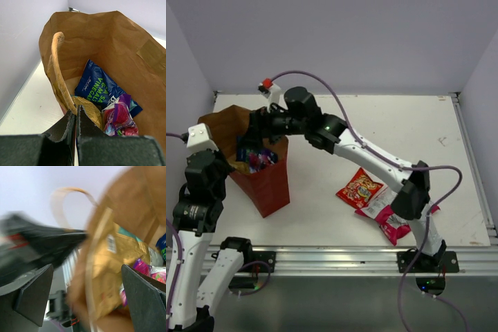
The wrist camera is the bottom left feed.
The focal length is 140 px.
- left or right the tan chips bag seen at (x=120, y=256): right
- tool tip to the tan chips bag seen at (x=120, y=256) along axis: 102 millimeters
